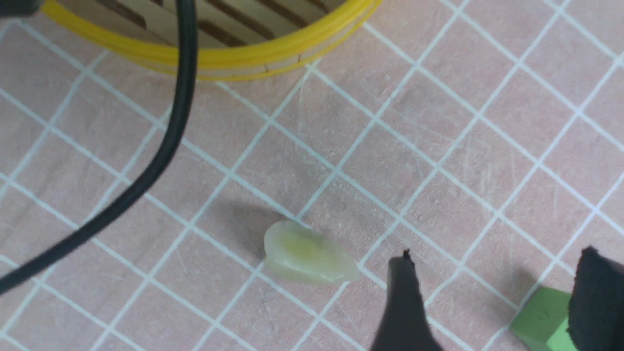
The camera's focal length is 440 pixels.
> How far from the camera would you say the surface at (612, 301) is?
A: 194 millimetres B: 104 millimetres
B
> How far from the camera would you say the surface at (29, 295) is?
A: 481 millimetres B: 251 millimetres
B
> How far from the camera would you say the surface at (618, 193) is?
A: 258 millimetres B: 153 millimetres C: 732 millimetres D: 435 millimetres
A
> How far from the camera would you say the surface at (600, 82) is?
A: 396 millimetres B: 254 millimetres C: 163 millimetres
B
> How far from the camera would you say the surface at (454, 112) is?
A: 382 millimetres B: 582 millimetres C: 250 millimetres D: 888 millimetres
C
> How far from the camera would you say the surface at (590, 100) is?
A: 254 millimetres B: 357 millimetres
A
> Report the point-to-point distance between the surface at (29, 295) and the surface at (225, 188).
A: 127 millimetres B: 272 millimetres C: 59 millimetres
A
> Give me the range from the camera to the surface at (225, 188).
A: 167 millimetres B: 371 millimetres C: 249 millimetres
C
